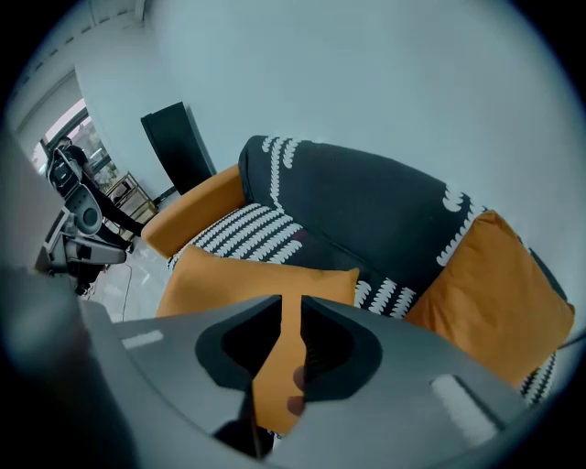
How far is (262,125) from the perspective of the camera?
0.50m

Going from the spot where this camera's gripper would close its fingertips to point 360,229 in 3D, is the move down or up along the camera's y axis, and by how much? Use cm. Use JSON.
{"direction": "up", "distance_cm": 5.8}

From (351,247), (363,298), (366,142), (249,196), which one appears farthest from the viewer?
(249,196)

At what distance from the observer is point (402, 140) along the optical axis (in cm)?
23.2

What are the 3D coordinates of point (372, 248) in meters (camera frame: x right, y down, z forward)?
(0.227, 0.051, 0.367)

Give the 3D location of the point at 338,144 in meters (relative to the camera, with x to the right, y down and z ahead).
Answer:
(0.130, -0.250, 0.351)

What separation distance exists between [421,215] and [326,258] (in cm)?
29.5

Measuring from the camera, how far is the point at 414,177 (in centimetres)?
23.8

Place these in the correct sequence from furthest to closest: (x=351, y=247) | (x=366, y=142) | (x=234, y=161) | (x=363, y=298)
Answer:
(x=234, y=161)
(x=351, y=247)
(x=363, y=298)
(x=366, y=142)

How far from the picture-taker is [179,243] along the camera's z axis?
54.0 cm

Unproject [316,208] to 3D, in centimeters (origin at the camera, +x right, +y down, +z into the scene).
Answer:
(7.6, -7.4, 44.7)

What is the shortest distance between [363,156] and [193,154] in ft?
4.95

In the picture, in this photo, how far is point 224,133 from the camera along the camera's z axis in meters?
0.72

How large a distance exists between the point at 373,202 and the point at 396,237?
10.6 centimetres

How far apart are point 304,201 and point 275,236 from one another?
0.558 feet

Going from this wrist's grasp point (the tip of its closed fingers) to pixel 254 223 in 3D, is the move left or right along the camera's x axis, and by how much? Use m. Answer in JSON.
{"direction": "left", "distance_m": 0.158}

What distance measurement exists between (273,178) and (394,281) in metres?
0.56

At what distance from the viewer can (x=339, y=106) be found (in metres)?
0.28

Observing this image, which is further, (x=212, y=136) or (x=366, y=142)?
(x=212, y=136)

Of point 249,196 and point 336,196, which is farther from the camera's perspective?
point 249,196

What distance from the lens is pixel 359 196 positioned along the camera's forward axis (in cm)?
32.8

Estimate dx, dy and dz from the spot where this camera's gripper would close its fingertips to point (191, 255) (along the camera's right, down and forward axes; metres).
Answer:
(-0.267, 0.012, 0.218)

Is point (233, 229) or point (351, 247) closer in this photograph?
point (351, 247)

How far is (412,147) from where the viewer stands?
8.85 inches

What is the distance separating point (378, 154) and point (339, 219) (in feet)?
0.69

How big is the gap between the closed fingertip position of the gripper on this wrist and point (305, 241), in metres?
0.40

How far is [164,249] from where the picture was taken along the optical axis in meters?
0.50
